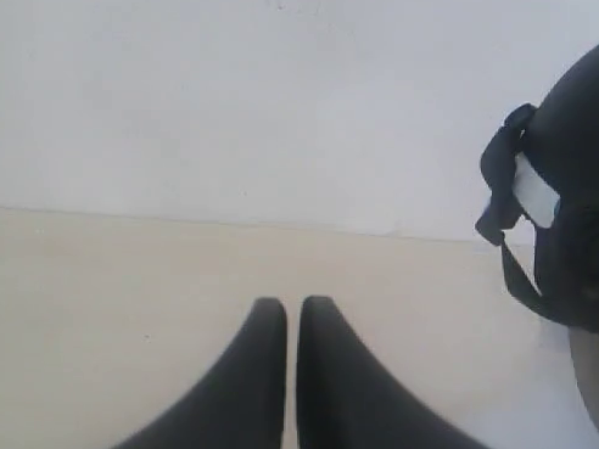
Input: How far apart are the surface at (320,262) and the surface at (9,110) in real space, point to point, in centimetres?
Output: Around 38.4 centimetres.
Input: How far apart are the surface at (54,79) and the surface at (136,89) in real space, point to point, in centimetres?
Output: Around 8.3 centimetres.
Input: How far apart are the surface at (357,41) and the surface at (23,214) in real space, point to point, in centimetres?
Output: Around 42.5 centimetres.
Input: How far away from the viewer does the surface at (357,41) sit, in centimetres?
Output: Around 65.1 centimetres.
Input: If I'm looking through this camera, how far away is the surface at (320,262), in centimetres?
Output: Around 72.9 centimetres.
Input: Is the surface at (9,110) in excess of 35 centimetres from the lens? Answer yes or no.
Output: Yes.
